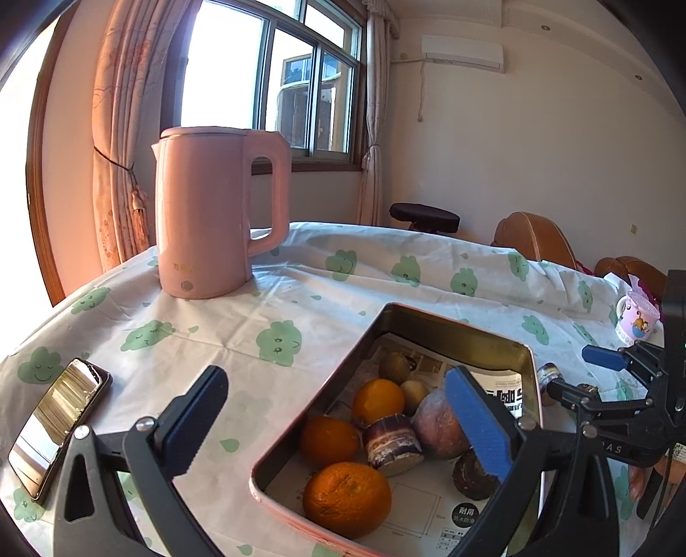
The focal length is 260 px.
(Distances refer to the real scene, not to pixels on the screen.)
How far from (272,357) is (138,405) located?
0.430 feet

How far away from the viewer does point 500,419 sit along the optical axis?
2.55 inches

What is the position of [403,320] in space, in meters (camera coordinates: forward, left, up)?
(0.245, -0.065, -0.026)

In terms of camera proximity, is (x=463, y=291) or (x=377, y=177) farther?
(x=377, y=177)

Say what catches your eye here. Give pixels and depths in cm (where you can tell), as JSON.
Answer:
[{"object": "phone", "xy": [55, 425]}, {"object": "pink kettle", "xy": [214, 214], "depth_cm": 27.8}]

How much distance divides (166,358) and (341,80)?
2405 mm

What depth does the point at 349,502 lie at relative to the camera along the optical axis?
0.305 ft

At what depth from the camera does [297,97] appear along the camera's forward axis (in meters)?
1.373

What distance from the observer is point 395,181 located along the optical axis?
7.720 feet

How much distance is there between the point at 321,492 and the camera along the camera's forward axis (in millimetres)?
99

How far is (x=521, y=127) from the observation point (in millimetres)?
1549

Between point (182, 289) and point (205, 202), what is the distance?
11.4cm

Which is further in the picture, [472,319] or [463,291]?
[463,291]

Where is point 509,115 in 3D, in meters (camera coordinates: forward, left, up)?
(1.553, -1.569, 1.595)

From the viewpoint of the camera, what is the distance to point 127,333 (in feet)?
0.735

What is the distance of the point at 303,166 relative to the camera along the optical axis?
1.491 meters

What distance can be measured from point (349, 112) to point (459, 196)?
4.085 ft

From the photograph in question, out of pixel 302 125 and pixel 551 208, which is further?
pixel 551 208
